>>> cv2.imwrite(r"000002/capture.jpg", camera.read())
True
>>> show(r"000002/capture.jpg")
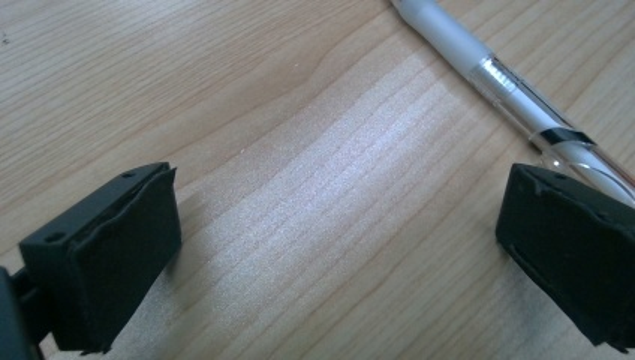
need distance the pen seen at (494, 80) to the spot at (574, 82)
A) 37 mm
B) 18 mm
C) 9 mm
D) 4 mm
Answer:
A
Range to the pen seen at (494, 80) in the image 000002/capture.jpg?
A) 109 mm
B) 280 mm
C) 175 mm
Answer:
A
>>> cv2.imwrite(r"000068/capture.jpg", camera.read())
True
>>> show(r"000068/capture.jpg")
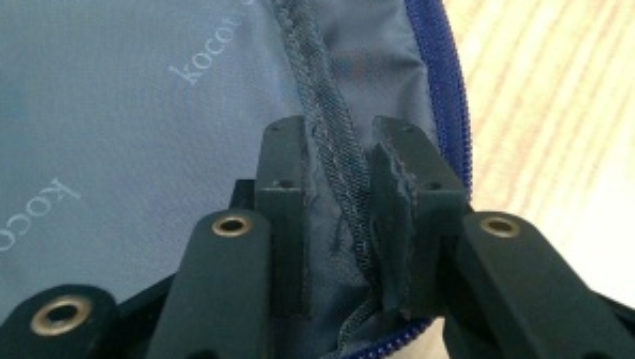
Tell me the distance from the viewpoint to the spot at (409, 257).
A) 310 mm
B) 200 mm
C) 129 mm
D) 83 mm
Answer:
D
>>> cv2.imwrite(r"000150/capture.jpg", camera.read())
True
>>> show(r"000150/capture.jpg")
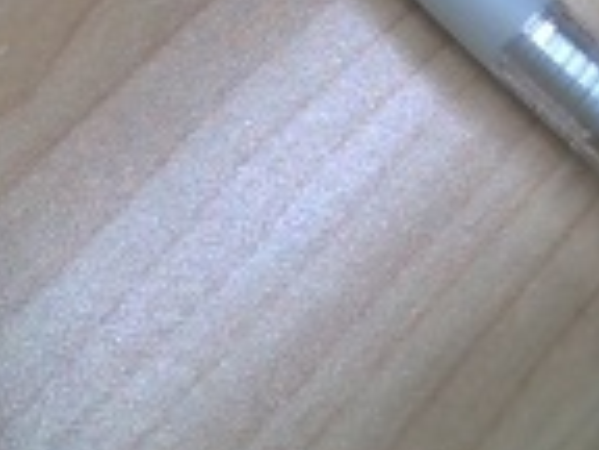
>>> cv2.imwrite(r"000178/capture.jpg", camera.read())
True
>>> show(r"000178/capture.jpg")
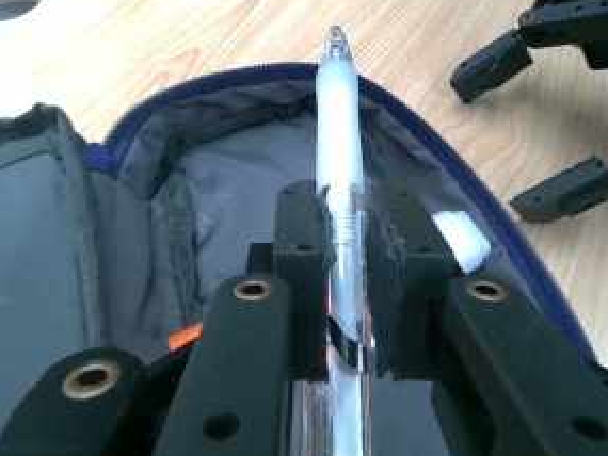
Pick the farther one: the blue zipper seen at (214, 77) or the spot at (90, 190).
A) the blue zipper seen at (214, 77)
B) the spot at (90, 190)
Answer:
A
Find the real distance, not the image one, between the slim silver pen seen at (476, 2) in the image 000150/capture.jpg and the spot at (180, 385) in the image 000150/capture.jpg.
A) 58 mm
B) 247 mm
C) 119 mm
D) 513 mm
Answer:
A
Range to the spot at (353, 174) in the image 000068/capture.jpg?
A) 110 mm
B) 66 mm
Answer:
A
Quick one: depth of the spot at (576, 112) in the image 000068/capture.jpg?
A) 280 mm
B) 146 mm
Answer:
B
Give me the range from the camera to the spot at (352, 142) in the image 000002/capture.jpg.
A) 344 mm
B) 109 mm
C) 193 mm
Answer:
B
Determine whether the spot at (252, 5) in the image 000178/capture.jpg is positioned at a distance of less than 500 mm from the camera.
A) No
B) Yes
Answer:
B
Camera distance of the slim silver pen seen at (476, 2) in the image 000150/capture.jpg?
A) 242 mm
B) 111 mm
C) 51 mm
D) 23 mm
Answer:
B
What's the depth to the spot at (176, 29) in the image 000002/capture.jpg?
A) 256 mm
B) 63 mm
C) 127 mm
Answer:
C
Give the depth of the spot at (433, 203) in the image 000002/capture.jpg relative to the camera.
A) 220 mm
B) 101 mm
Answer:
B
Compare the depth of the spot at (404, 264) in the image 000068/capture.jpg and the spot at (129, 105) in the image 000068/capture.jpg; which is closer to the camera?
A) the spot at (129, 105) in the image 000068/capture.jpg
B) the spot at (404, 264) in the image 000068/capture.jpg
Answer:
B
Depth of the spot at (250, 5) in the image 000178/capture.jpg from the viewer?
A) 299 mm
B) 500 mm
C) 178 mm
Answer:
A
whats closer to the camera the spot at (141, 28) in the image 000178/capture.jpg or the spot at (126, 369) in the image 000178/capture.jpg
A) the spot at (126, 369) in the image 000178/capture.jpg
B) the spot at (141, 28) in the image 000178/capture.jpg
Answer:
A
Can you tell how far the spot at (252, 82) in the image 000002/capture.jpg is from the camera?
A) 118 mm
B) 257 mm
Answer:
A
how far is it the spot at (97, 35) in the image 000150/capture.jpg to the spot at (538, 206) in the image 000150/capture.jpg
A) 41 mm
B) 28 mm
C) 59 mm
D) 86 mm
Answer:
C
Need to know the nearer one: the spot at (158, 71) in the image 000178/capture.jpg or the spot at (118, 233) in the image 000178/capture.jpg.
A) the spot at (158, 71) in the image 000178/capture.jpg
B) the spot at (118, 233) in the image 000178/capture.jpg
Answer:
B
